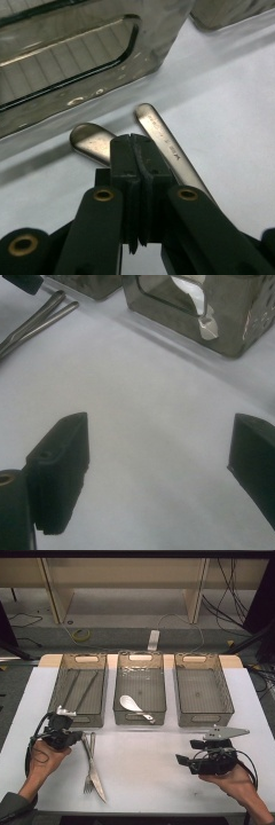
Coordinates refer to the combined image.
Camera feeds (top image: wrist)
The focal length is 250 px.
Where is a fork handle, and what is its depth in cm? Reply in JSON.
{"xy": [88, 140], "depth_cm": 13.5}
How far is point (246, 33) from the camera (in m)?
0.172
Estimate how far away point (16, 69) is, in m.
0.145
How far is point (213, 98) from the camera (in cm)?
15.4
